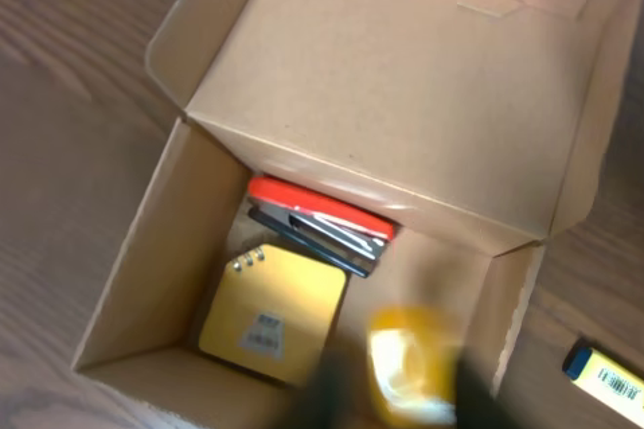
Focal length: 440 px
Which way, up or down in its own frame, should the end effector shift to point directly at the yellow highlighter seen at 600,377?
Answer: down
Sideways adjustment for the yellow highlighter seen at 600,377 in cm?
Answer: right 13.3 cm
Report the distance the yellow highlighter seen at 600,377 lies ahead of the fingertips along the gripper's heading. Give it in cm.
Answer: around 13.8 cm
